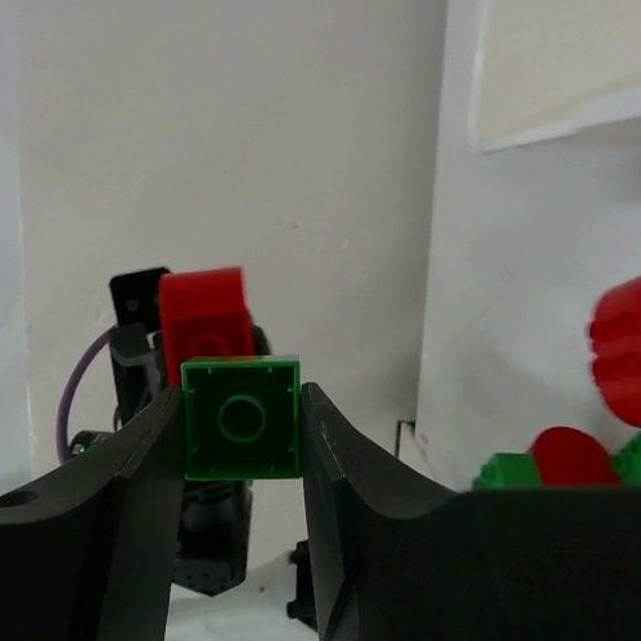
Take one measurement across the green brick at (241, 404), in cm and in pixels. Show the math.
Physical size ≈ 3.2 cm
Endpoints: (240, 357), (243, 478)
Size in the image = √((243 − 240)² + (478 − 357)²) = 121 px
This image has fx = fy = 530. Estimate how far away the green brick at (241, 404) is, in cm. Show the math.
Depth = focal length × physical size / size in the image = 530 × 3.2 / 121 = 14.0 cm
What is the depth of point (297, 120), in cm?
69.5
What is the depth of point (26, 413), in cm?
81.9
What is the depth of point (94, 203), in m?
0.728
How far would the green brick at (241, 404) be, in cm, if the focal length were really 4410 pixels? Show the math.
Depth = focal length × physical size / size in the image = 4410 × 3.2 / 121 = 116.6 cm
